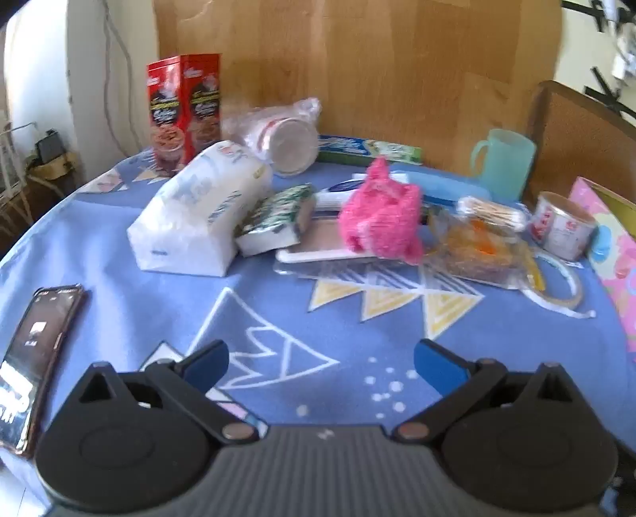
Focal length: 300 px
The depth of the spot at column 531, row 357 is 16.9 centimetres.
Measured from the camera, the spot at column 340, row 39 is 37.4 centimetres away.
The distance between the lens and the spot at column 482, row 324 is 19.3 centimetres.
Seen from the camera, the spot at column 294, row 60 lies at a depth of 41.1 centimetres.
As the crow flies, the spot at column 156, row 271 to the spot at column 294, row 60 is 42.0 centimetres.
